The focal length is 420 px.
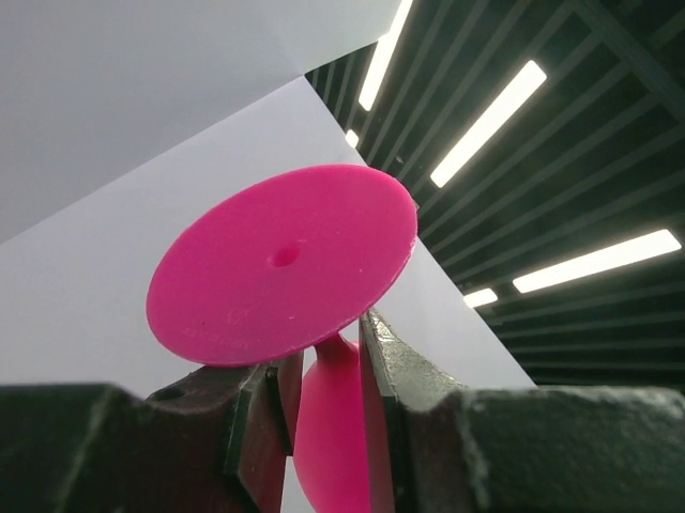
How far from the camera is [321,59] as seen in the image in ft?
3.159

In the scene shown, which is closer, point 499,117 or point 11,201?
point 11,201

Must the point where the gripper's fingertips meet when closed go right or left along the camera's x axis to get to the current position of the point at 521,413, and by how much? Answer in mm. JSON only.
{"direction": "right", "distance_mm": 18}

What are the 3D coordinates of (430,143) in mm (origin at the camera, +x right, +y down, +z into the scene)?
(544, -762, 2723)

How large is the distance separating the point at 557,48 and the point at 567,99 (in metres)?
0.223

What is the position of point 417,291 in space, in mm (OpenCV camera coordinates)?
(161, 70, 956)

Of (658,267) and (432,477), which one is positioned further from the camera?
(658,267)

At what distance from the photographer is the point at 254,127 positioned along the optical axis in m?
0.922

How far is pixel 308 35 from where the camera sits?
855 mm

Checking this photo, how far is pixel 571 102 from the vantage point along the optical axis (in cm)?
179.3

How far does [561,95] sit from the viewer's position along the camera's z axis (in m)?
1.811

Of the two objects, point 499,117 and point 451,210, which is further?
point 451,210

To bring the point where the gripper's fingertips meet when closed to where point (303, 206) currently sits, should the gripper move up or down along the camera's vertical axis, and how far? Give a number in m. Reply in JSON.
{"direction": "up", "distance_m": 0.032}

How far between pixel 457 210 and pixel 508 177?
0.584 m

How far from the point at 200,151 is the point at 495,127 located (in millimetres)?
1750

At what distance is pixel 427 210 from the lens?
324.5 centimetres

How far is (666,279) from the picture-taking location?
6.408 ft

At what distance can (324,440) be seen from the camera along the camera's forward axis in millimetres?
141

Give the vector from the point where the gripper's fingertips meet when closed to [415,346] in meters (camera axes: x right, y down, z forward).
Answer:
(0.155, 0.173, 0.772)

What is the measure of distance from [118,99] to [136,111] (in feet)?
0.157

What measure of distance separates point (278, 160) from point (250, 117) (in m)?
0.119

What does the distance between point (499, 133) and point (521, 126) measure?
6.21 inches

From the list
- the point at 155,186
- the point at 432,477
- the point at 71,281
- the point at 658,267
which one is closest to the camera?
the point at 432,477

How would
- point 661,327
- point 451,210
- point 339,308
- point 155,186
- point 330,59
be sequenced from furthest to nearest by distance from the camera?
point 451,210
point 661,327
point 330,59
point 155,186
point 339,308

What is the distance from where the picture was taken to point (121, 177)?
84.6cm

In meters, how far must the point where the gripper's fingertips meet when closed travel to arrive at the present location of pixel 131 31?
0.625

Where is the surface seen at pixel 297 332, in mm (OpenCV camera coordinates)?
(-11, 15, 88)
